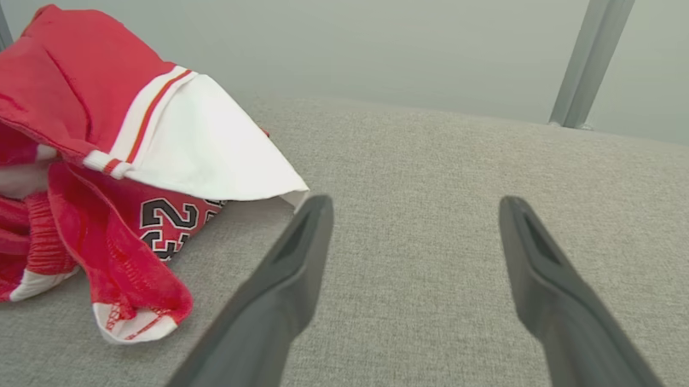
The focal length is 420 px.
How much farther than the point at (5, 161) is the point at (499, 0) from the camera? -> roughly 40.2 cm
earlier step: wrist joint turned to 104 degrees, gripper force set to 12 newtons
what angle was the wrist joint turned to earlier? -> 104 degrees
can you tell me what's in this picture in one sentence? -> a crumpled red and white piece of clothing lies on a grey fabric surface, with two dark gripper fingers reaching in from the bottom.
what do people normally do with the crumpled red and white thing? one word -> wear
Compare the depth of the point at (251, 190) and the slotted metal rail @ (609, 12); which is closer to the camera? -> the point at (251, 190)
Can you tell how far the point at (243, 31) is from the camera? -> roughly 71.4 cm
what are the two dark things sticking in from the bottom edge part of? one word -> gripper
